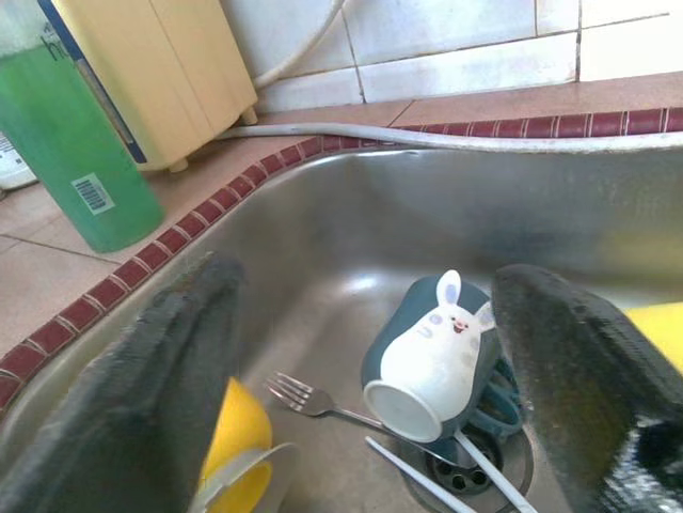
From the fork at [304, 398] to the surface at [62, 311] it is 18.8 centimetres.
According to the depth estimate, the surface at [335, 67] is 42.6 centimetres from the camera.
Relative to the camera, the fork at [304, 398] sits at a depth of 35.4 centimetres.
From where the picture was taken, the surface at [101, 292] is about 27.8 centimetres away.
